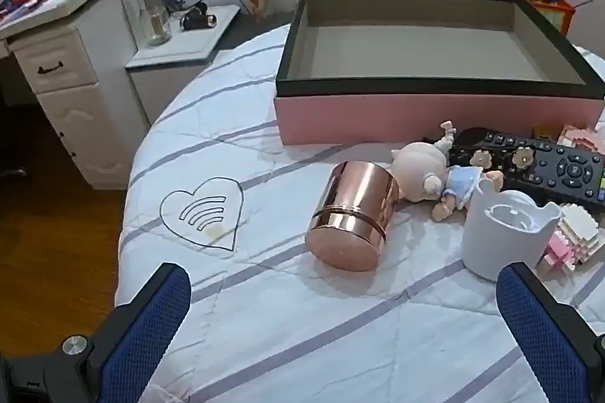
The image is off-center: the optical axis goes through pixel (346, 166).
**Question:** Taking the camera as the origin, where is the rose-gold cup? Express it as x, y, z in metres along x forward, y right, z down.
**Answer:** (0.199, 0.008, 0.029)

**Question:** In the camera's frame, with x forward, y right, z down, what is the (x, y, z) position of the black remote in metres?
**Answer:** (0.233, 0.144, 0.007)

